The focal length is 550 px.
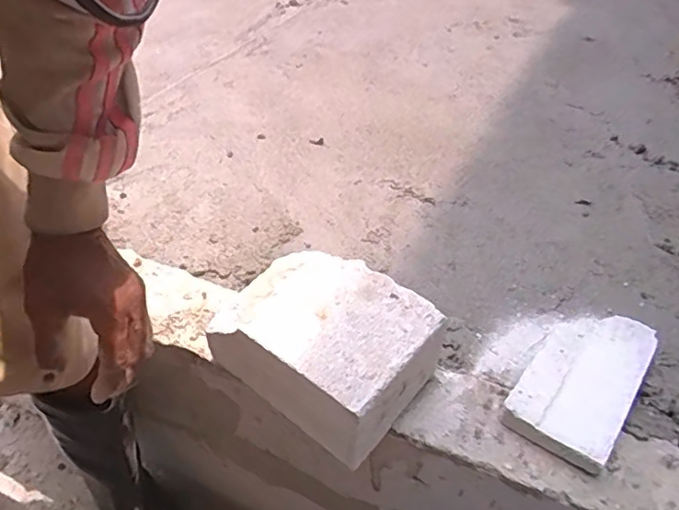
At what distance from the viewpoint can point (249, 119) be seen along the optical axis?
1033mm

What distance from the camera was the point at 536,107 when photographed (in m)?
1.116

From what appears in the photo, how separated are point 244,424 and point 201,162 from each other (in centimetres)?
45.7

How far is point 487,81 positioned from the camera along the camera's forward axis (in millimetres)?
1201

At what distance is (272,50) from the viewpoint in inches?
50.88

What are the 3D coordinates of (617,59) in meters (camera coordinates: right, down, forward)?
(0.678, -0.477, 1.351)

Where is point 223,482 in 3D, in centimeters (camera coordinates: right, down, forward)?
(-17.5, 34.2, 83.3)

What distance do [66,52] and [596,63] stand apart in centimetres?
127.4

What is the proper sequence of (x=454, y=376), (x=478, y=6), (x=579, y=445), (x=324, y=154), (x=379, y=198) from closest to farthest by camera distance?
(x=579, y=445) → (x=454, y=376) → (x=379, y=198) → (x=324, y=154) → (x=478, y=6)

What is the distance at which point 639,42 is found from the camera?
1.449m

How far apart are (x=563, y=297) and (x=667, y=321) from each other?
0.123 metres

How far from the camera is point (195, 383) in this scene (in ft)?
2.163

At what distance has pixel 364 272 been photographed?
0.559m

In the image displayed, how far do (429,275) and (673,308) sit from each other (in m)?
0.306

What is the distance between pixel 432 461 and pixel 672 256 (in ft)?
1.558

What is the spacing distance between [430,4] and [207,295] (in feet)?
4.255

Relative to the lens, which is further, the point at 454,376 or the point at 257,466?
the point at 257,466

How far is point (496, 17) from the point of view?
154.3 centimetres

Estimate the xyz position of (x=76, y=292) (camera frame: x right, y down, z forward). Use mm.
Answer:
(-202, 29, 426)

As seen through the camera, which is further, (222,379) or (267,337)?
(222,379)

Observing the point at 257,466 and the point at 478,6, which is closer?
the point at 257,466

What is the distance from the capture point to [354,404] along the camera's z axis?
45.3 cm

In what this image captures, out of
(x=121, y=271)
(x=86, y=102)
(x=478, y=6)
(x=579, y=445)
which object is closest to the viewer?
(x=86, y=102)
